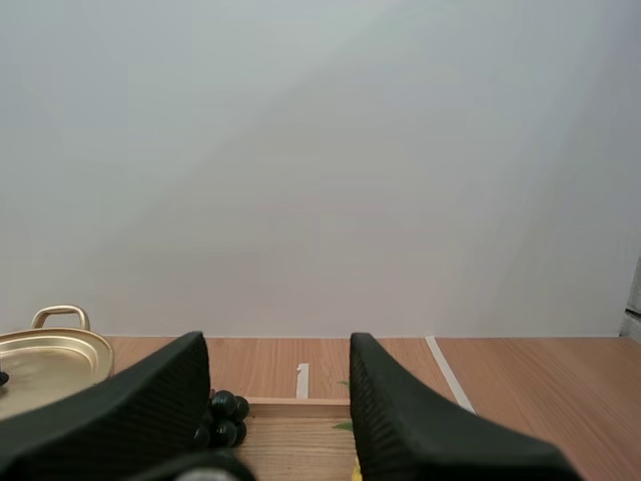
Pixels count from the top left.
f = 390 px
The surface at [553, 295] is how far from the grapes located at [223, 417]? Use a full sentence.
Measured point to point, the grapes located at [223, 417] and the surface at [553, 295] are 0.435 metres apart.
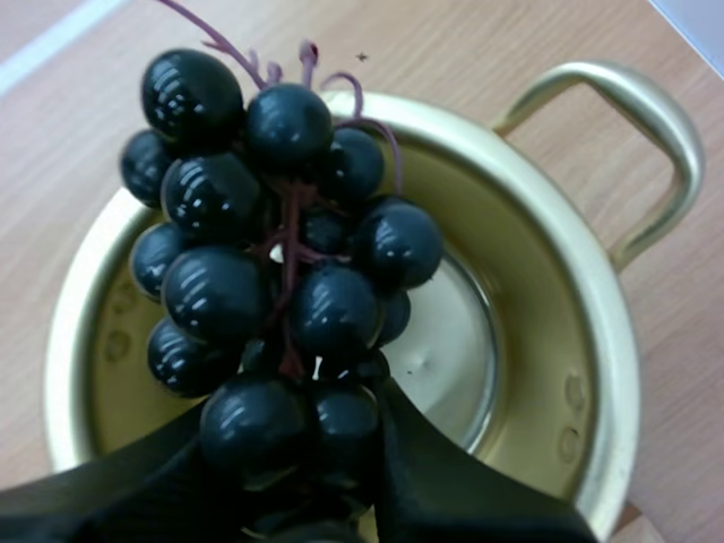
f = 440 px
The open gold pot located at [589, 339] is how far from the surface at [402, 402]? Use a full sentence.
Measured point to point, the surface at [402, 402] and the open gold pot located at [589, 339] are 0.054 metres apart.
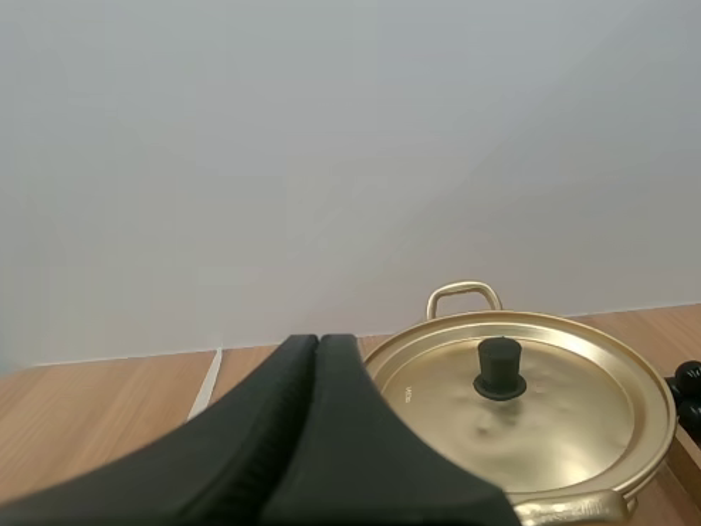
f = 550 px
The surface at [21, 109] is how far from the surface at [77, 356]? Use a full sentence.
Measured point to point, the surface at [77, 356] and the surface at [21, 109] are 0.233 metres apart.
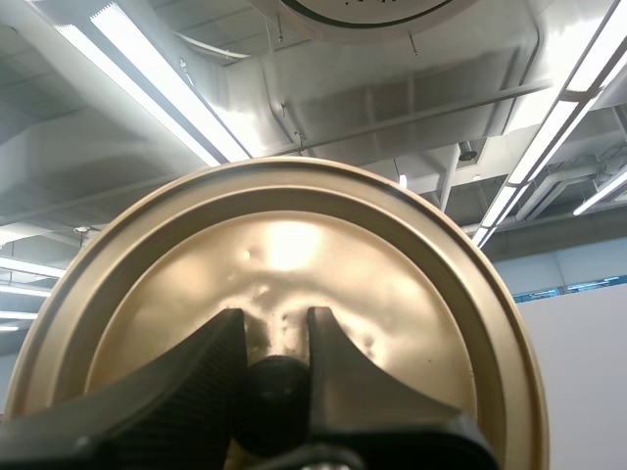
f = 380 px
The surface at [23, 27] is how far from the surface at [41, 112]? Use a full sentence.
Measured point to point, the surface at [41, 112] and the surface at [23, 27] are 1.940 metres apart.
